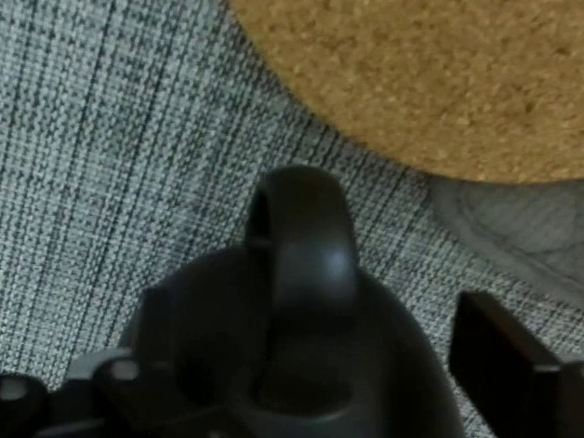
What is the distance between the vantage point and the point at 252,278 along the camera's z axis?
168 mm

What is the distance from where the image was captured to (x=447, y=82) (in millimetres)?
186

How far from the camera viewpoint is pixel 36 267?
0.722 ft

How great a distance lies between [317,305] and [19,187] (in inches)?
4.42

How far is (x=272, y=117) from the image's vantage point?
202mm

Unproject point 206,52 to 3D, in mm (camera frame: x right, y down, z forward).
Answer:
(-24, -46, 190)

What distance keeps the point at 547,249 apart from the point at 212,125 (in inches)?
4.46

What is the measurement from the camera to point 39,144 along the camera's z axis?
0.198m

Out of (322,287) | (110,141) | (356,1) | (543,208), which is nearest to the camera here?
(322,287)

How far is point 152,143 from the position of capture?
0.664 ft

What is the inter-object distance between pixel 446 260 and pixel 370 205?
0.036 meters

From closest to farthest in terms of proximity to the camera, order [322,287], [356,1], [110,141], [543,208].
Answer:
[322,287], [356,1], [110,141], [543,208]

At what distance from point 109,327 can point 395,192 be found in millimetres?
109

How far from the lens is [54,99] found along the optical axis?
0.191 metres

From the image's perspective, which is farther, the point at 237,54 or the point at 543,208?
the point at 543,208

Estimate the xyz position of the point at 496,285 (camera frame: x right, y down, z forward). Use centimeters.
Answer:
(6.8, 2.3, 24.4)

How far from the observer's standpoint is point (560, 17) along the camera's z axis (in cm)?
18.0

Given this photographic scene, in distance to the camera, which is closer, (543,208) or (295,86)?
(295,86)

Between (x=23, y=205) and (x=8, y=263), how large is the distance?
0.024 meters

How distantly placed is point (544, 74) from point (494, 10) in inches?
0.86

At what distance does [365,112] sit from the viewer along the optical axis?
18.9cm

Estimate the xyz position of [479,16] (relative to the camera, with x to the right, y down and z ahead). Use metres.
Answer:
(0.045, -0.049, 0.179)

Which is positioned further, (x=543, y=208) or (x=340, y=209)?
(x=543, y=208)
